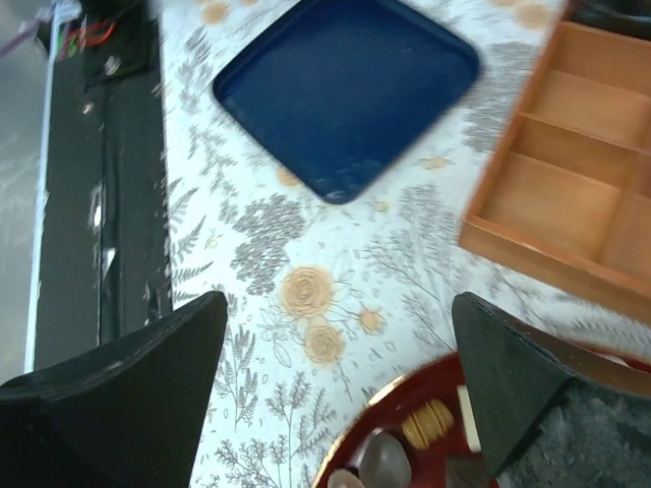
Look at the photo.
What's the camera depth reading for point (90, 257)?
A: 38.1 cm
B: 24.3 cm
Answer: A
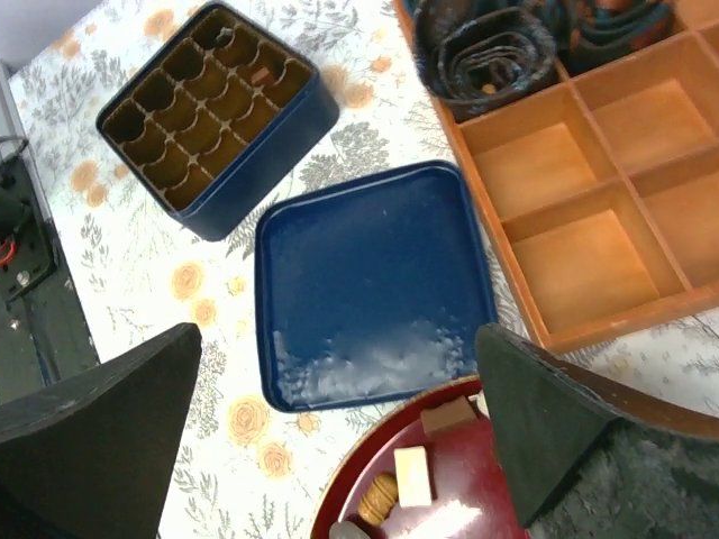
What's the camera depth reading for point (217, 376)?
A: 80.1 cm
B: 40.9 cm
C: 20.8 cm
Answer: B
